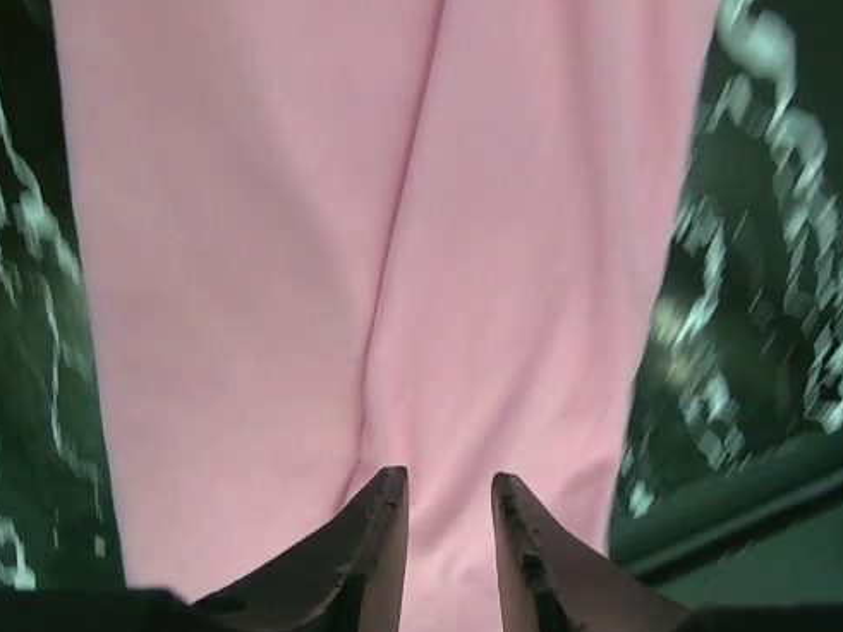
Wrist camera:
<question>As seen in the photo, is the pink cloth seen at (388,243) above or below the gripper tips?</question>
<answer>Above.</answer>
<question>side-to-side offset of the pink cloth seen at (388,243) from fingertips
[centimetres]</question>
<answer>Left by 2.4 centimetres.</answer>
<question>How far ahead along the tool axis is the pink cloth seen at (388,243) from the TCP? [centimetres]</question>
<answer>Approx. 11.4 centimetres.</answer>
